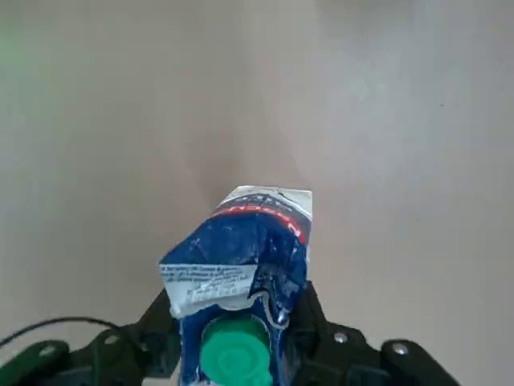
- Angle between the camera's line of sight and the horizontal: 80°
